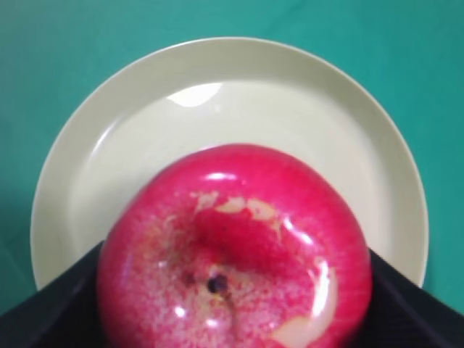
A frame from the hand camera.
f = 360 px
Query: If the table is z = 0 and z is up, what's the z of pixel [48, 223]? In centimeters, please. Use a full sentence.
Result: Relative to the table, the height of pixel [48, 223] is 1.7 cm.
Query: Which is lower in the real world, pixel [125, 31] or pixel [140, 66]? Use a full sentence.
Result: Of pixel [125, 31] and pixel [140, 66], pixel [125, 31] is lower.
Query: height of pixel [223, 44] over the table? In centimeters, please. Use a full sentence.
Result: Pixel [223, 44] is 2.0 cm above the table.
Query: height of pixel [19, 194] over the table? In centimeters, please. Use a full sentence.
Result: Relative to the table, the height of pixel [19, 194] is 0.0 cm.
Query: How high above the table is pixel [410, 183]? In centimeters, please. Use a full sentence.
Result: Measured up from the table, pixel [410, 183] is at 1.8 cm.
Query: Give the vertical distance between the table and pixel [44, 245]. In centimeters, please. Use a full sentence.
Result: Pixel [44, 245] is 1.8 cm above the table.
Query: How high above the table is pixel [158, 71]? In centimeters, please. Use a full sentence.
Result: Relative to the table, the height of pixel [158, 71] is 1.7 cm.
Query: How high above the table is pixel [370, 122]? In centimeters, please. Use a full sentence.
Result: Pixel [370, 122] is 1.5 cm above the table.
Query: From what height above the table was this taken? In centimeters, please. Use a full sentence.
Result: The camera is 18.8 cm above the table.
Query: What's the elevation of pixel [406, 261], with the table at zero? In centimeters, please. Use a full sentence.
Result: Relative to the table, the height of pixel [406, 261] is 1.6 cm.
